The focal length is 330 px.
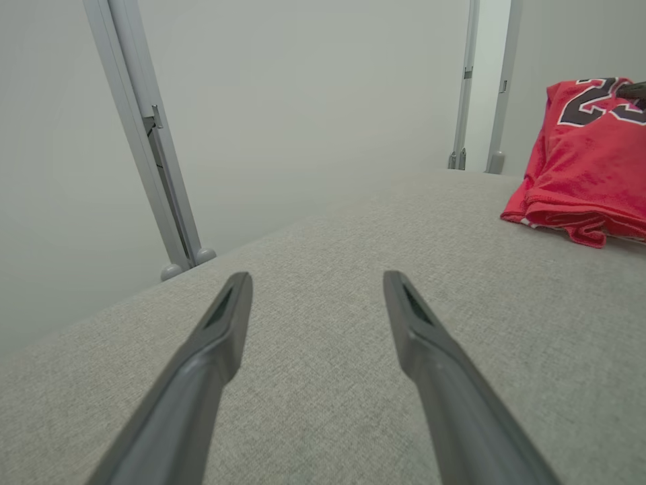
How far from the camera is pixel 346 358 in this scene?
0.198 meters

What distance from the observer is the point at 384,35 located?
81.7 cm

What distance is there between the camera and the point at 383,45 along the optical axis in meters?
0.828

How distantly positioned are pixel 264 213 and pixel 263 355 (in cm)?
55.3

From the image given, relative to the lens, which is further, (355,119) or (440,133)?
(440,133)

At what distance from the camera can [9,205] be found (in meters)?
0.426

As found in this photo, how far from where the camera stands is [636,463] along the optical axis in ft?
0.440

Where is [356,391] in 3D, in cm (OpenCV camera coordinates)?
(1.8, 8.2, 17.6)

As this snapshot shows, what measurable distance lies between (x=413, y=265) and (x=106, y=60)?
502 mm

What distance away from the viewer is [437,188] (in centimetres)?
48.0

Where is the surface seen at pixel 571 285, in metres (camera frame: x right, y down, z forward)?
(0.190, 0.033, 0.245)

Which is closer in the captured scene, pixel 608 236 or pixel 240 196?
pixel 608 236

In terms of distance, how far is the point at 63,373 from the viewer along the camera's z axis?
0.215 m

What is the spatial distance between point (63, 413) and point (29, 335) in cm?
41.1

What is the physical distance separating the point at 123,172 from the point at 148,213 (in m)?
0.076

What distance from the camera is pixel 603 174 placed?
0.306 metres

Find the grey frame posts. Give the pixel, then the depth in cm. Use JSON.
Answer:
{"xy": [148, 148], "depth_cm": 53.4}

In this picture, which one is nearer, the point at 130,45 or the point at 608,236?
the point at 608,236
